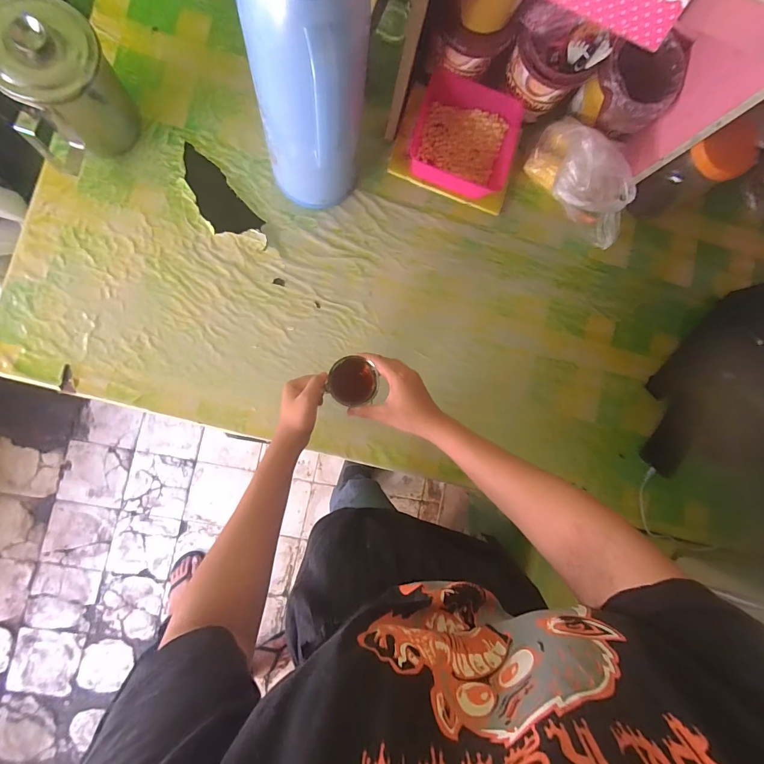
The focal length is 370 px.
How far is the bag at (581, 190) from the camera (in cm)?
61.7
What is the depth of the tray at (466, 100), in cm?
61.5
